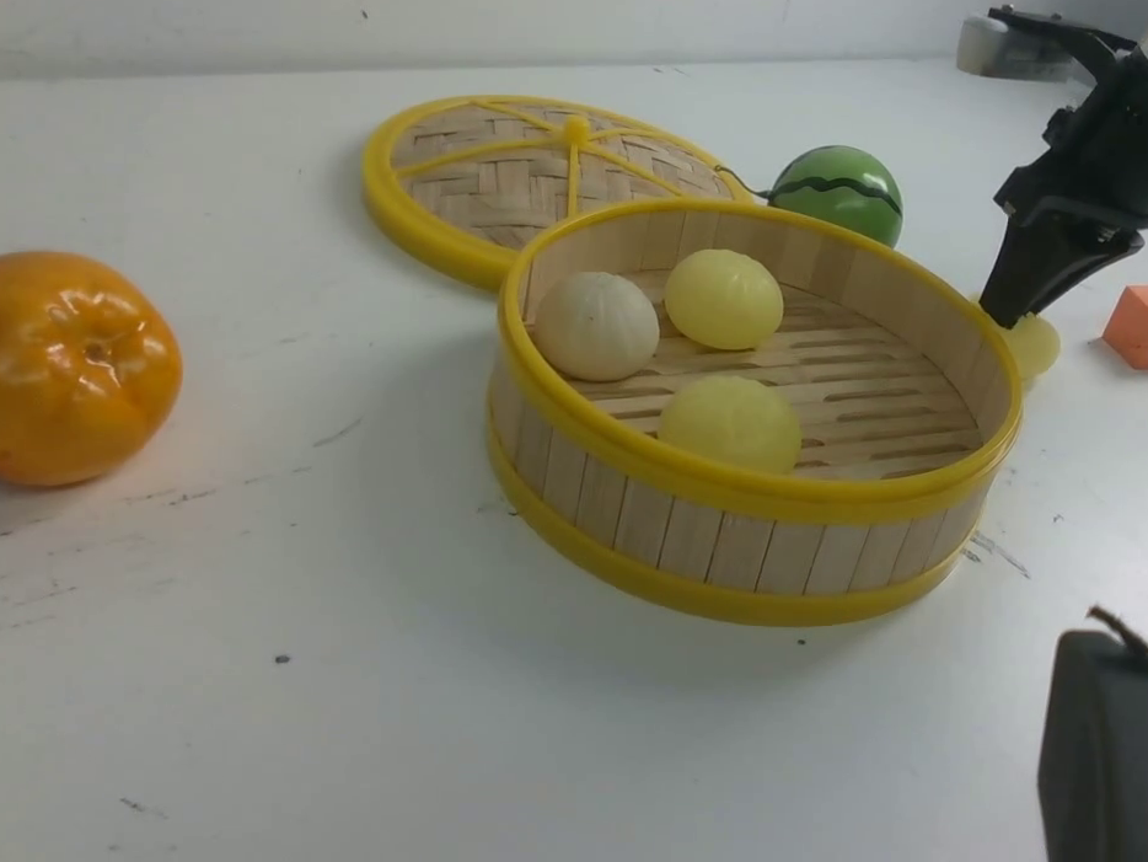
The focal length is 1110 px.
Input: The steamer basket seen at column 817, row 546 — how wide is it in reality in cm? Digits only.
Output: 18.9
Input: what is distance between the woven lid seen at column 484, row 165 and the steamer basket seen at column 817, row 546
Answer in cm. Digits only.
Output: 30.7
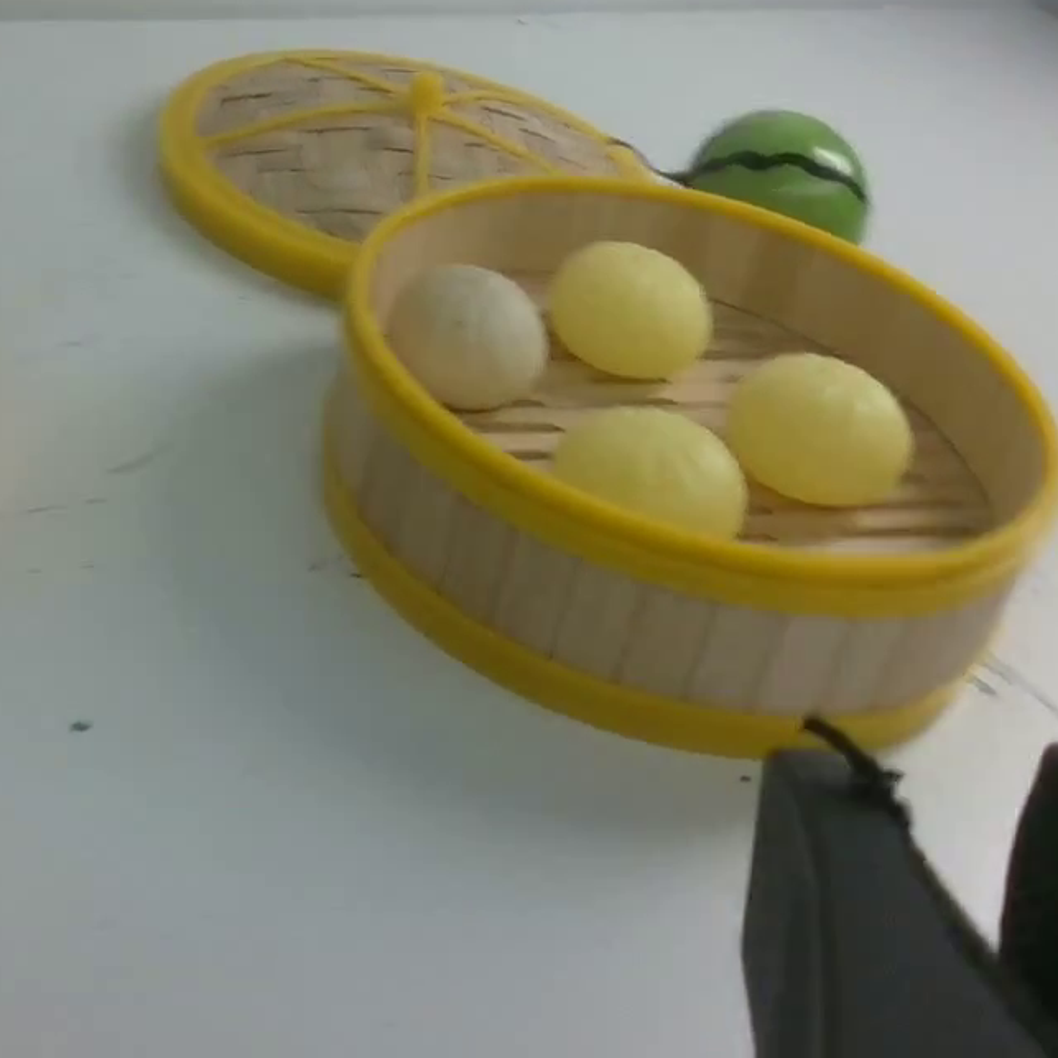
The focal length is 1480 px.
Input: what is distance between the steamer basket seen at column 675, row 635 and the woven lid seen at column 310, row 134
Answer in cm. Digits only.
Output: 30.6
